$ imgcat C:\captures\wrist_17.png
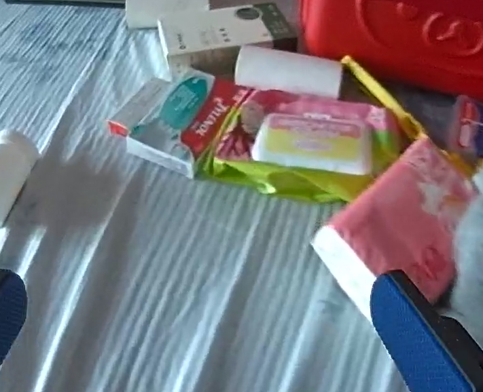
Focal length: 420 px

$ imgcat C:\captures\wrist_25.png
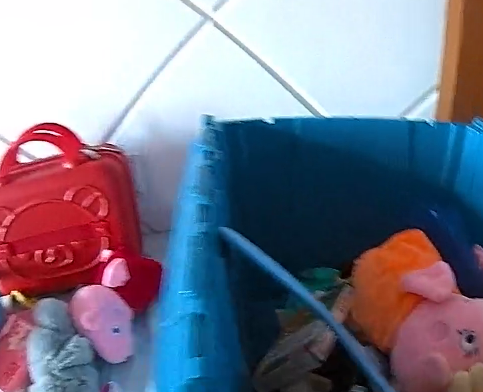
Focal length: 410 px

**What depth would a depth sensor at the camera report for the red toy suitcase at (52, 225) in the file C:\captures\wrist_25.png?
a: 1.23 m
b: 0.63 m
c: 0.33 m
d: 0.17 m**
b

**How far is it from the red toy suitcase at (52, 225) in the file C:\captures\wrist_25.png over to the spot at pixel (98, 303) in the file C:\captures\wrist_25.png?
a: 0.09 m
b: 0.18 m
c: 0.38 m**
b

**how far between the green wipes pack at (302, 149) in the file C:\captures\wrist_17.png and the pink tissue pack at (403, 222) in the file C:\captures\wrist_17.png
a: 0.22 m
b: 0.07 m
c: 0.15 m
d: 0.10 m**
d

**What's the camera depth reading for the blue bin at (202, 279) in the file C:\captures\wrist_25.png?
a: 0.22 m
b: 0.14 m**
a

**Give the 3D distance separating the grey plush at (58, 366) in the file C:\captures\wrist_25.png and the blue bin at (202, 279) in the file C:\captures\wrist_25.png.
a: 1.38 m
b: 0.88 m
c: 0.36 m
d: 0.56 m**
c

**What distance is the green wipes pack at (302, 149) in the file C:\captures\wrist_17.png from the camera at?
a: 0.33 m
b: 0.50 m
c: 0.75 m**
a

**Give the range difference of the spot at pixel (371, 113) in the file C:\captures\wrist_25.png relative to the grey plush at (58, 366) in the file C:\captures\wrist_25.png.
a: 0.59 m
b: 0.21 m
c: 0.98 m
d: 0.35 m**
d

